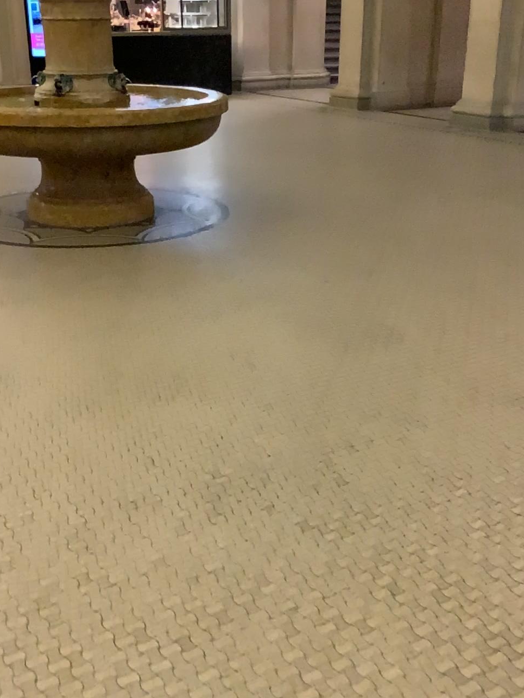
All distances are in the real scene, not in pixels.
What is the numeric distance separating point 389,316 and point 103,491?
1.97m

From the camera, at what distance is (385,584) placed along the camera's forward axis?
85.6 inches

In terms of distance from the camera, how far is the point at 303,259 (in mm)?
5014

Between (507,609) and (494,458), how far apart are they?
790 millimetres

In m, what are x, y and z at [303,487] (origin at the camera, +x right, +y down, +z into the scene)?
(0.13, 0.42, 2.62)

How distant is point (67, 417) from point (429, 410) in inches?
51.4

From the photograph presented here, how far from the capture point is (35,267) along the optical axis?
4862 millimetres

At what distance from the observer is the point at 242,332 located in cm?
390

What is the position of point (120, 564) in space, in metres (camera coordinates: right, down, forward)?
(-0.37, 0.57, 2.25)

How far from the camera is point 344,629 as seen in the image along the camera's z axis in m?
2.01

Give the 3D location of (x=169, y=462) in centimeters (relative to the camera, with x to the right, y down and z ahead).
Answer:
(-30, 37, 276)

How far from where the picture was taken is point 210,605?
6.86 ft

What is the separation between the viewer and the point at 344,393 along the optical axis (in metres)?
3.28

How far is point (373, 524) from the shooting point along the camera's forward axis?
2.44 metres

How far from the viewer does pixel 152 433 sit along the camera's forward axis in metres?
2.95
